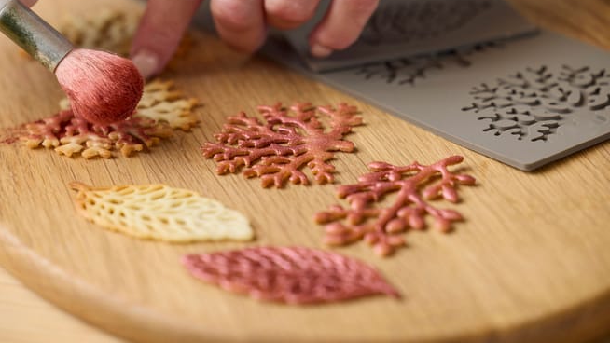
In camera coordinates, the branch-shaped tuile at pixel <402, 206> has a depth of 42.7 centimeters.
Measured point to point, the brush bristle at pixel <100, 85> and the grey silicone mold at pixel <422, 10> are 17.0 centimeters apart.
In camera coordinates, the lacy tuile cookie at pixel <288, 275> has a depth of 39.8 centimeters.
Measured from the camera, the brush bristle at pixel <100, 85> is 43.9 centimeters away.
